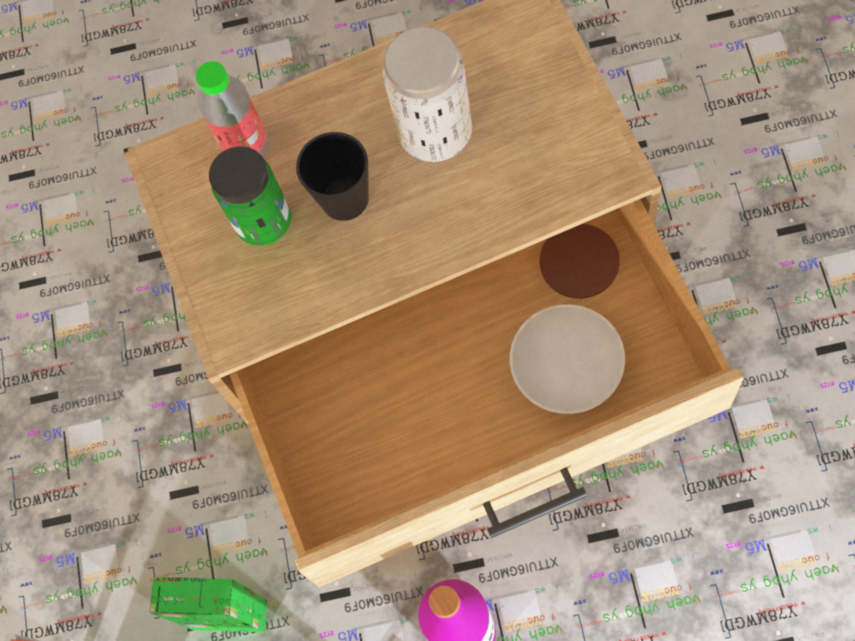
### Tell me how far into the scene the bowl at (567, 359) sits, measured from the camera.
1.39 meters

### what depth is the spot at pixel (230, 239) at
1.34 meters

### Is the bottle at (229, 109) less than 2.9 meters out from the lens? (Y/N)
Y

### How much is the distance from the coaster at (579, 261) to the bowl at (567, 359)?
0.11 meters

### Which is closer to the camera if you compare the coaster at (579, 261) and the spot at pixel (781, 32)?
the coaster at (579, 261)

